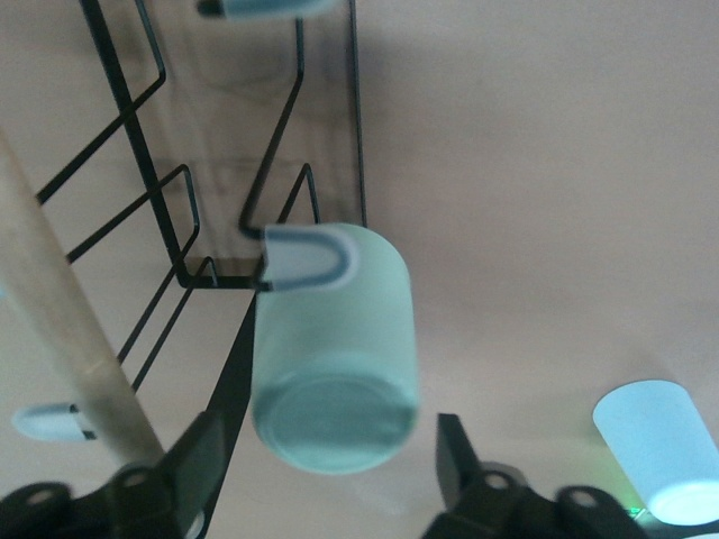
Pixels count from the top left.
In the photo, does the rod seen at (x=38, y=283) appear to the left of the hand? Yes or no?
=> yes
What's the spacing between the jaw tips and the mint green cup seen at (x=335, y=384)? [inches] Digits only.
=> 1.4
